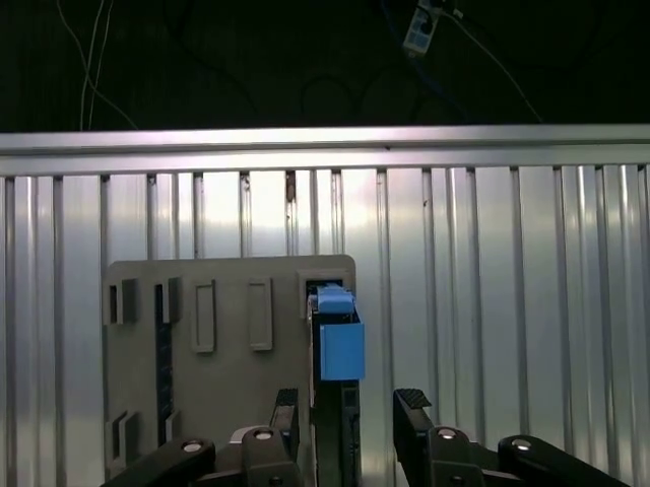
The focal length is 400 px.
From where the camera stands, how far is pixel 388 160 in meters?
0.35

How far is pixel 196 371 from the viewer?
333 millimetres

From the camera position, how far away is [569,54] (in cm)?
122.2

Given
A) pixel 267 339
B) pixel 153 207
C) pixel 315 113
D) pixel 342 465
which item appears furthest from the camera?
pixel 315 113

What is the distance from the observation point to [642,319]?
0.36 m

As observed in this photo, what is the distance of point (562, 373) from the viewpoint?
355 millimetres

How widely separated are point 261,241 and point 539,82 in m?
1.23

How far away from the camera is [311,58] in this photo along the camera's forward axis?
1.18 meters

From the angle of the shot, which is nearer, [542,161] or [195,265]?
[195,265]

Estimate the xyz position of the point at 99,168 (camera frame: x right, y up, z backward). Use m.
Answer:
(-0.193, 0.068, -0.345)

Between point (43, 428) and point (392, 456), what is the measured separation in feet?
0.98

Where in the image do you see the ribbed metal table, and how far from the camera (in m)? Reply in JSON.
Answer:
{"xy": [508, 305], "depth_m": 0.356}

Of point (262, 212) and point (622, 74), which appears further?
point (622, 74)

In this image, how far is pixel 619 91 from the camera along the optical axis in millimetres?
1227

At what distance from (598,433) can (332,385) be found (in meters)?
0.31

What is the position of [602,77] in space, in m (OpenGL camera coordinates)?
(0.862, 0.525, -1.226)

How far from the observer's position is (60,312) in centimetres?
34.2

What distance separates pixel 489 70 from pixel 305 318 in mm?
1181
